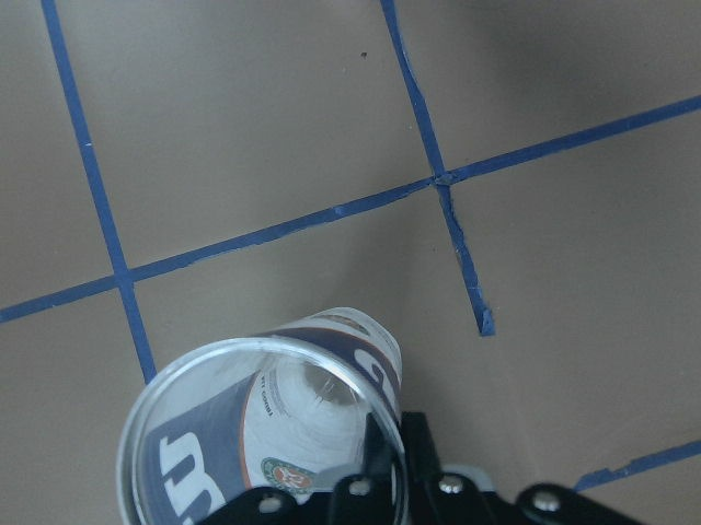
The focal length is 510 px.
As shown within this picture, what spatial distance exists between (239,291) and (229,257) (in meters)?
0.026

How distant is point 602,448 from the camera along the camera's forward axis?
14.32 inches

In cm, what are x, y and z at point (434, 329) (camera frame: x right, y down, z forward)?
(5.7, 5.0, 36.9)

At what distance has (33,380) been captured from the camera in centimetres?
37.4

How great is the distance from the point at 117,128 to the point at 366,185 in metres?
0.191

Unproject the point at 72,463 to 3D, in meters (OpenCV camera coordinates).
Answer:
(-0.208, 0.149, 0.372)

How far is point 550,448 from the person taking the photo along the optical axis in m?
0.365

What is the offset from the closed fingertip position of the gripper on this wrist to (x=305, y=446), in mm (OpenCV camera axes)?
(-34, 23, 63)

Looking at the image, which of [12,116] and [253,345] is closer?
[253,345]

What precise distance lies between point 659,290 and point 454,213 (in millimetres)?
159

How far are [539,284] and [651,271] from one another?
0.267ft

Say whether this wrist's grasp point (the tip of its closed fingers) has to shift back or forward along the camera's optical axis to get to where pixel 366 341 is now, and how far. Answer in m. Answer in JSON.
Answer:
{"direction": "forward", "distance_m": 0.063}

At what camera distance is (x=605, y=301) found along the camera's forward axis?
36.7 cm

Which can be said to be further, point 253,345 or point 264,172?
point 264,172

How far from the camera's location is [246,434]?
203 mm

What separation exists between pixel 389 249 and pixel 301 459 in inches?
7.29

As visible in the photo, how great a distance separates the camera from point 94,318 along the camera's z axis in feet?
1.228

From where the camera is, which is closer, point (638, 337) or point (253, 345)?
point (253, 345)

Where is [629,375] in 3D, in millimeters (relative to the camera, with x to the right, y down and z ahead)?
(198, 83, 365)

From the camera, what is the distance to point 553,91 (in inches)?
14.67

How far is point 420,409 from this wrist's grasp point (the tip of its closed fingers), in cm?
21.6

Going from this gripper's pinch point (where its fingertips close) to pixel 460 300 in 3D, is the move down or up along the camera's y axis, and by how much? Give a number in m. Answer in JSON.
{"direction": "up", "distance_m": 0.030}

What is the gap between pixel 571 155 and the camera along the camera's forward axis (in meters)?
0.371

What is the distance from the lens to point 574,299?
36.8 cm

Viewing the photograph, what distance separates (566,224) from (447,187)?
9.1 centimetres
